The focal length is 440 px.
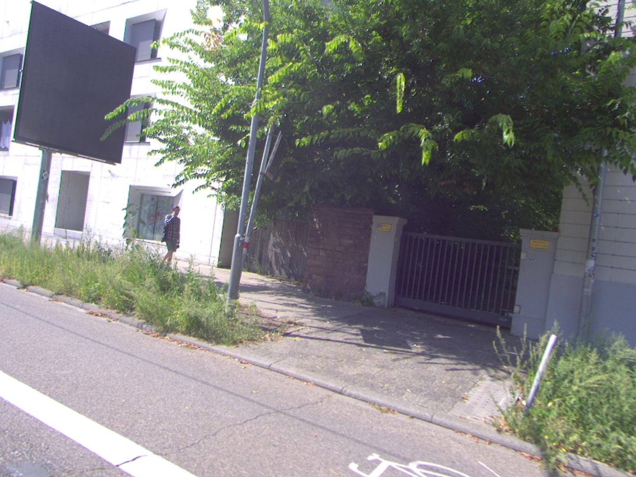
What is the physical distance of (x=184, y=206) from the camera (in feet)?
53.1

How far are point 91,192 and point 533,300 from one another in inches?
719

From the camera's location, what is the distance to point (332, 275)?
10705mm

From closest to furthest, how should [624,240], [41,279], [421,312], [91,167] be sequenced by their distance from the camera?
[624,240], [41,279], [421,312], [91,167]

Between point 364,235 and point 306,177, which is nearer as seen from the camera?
point 306,177

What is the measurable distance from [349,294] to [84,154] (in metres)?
7.46

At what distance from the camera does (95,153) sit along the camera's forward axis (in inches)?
448

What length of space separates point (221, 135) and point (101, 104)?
4.24 metres

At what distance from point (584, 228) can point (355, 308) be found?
4733mm

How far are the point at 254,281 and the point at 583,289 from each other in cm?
803

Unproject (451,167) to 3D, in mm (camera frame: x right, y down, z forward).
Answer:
(2346, -1199, 7653)

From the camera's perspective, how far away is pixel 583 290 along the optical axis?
786 centimetres

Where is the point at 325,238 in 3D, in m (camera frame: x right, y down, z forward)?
(0.21, -0.01, 10.85)

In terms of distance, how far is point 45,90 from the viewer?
411 inches

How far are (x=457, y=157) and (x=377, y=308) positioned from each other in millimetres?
4103

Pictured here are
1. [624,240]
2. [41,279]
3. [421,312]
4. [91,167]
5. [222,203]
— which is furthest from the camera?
[91,167]

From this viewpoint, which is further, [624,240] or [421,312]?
[421,312]

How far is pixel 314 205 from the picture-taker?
36.3 ft

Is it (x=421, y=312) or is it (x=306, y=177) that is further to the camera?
(x=421, y=312)

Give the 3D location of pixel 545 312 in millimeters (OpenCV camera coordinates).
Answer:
(4335, 1353, 8223)

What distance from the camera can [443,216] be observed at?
14.5 metres

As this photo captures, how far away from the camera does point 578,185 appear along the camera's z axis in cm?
720

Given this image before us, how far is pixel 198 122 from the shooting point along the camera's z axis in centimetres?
859
